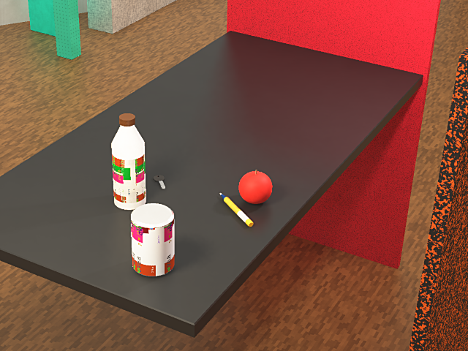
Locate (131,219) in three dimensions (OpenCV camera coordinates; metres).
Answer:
(-0.173, 0.075, 1.494)

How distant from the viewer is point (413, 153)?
7.997 feet

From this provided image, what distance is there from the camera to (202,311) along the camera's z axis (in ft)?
4.780

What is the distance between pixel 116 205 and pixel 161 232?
265 mm

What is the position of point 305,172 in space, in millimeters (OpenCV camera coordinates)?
(151, -7, 1862)

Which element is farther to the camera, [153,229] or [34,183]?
[34,183]

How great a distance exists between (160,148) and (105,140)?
0.423 feet

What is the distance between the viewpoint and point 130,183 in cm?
168.5

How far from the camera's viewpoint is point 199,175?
1.835 m

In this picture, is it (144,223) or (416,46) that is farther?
(416,46)

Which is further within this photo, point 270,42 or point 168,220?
point 270,42

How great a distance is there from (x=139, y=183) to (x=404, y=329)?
1.038 m

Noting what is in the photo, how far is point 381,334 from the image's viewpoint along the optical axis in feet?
7.802

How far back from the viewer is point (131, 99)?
2142mm

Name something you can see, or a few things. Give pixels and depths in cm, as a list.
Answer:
- can (153, 240): 148.8 cm
- marker (237, 210): 170.5 cm

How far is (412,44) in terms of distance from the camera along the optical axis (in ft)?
7.541

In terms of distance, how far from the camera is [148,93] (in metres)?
2.170

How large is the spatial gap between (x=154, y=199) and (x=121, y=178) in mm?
98
